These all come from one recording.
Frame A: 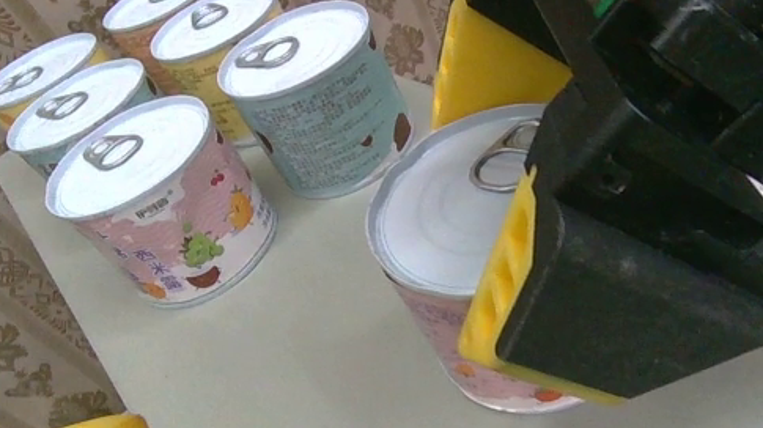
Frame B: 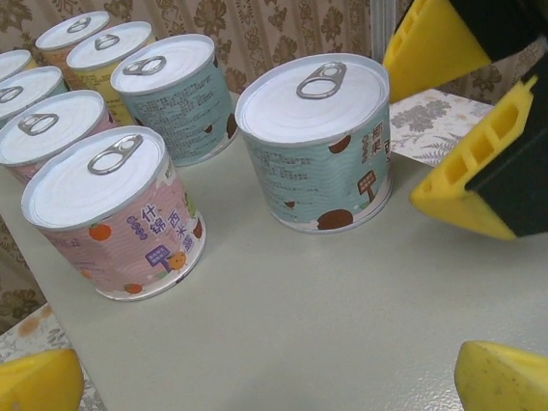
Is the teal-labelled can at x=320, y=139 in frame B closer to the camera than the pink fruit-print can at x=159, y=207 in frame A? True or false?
true
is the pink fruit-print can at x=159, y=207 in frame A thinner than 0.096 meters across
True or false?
true
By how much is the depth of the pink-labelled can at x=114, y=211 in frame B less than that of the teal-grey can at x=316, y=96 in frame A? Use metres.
0.095
